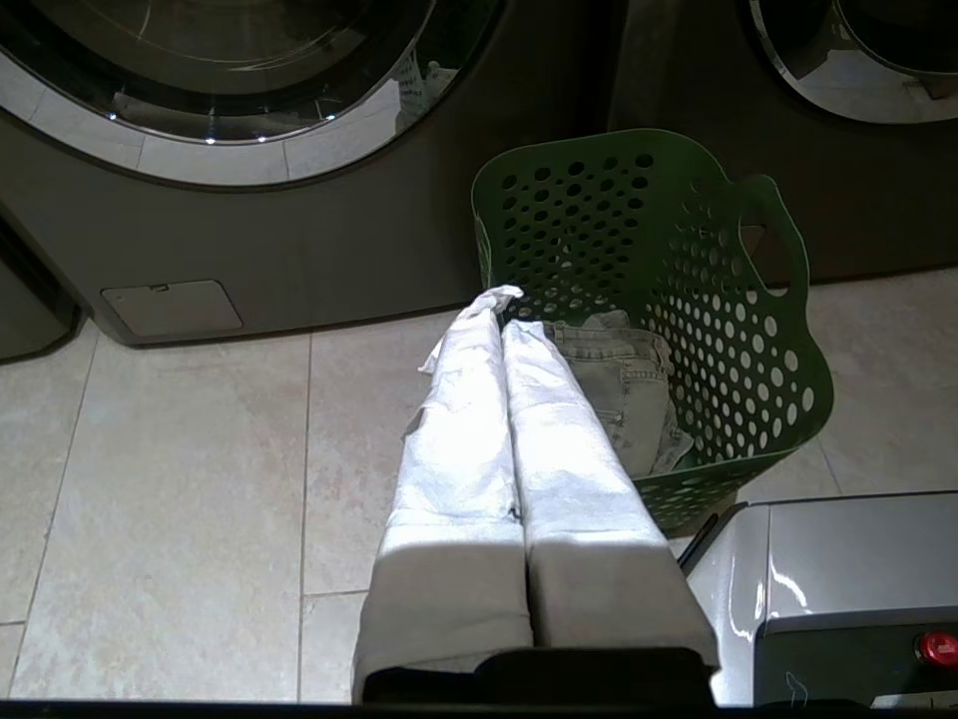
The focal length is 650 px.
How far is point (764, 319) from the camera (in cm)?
61.7
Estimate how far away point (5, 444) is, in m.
0.92
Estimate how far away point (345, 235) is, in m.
0.82
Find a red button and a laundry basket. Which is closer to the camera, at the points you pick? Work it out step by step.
Red button: at (938, 642), depth ≈ 47.5 cm
Laundry basket: at (614, 211), depth ≈ 79.9 cm
Compare the depths: 47.5 < 79.9
Closer: red button
